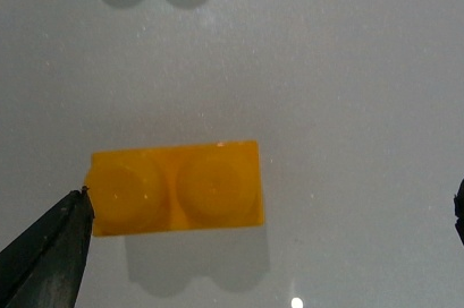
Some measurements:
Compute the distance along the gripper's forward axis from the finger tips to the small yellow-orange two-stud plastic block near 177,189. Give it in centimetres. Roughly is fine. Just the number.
4
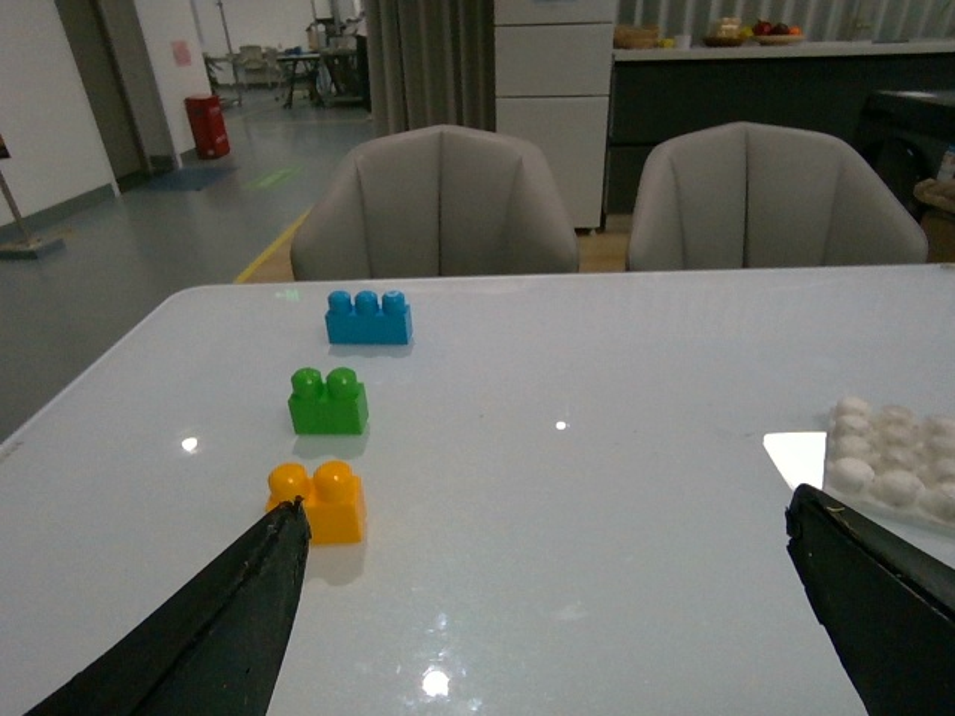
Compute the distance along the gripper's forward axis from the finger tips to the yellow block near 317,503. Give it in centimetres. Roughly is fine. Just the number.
23
